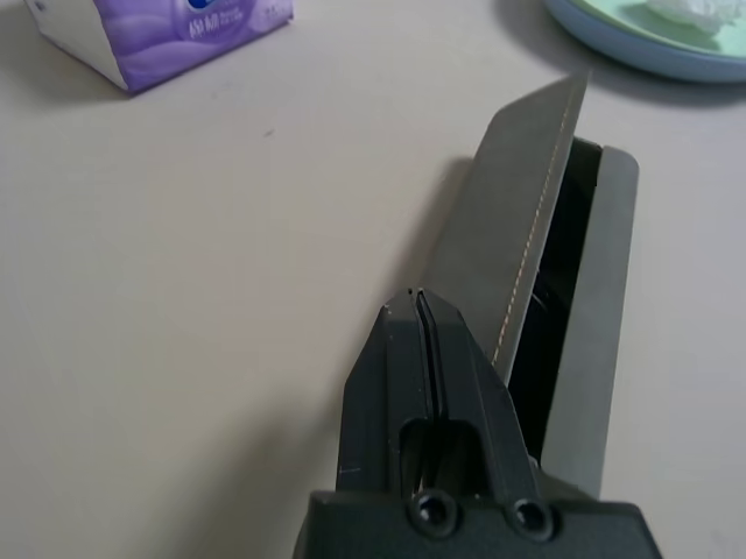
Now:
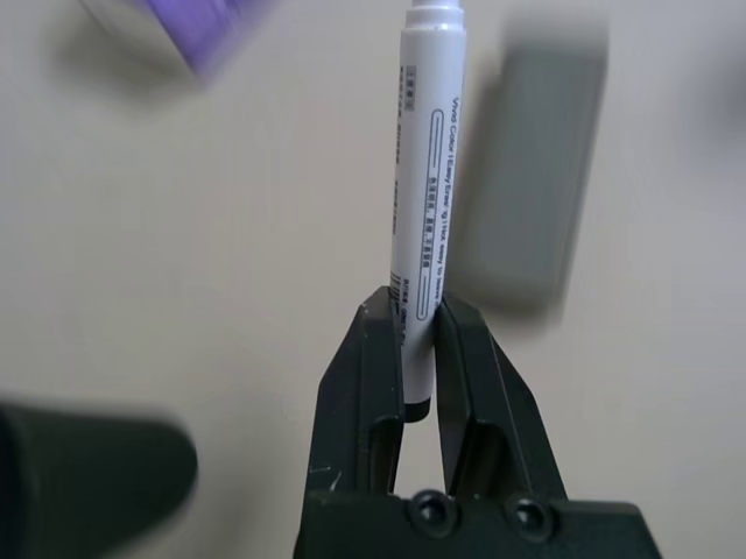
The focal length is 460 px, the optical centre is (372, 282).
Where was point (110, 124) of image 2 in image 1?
out of view
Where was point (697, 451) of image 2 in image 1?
out of view
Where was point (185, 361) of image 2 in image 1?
out of view
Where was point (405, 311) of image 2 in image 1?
moved
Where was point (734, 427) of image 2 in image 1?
out of view
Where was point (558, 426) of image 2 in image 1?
out of view
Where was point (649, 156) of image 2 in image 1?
[727, 305]
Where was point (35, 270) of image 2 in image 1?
out of view
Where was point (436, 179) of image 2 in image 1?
moved
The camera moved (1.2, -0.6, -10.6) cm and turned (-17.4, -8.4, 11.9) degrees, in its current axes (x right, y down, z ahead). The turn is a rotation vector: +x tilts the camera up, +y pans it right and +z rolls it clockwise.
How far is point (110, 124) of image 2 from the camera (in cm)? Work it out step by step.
Match in image 1: out of view, so can't triangulate
Depth ≈ 32.9 cm
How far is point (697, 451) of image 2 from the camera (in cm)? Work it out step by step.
Match in image 1: out of view, so can't triangulate
Depth ≈ 22.8 cm
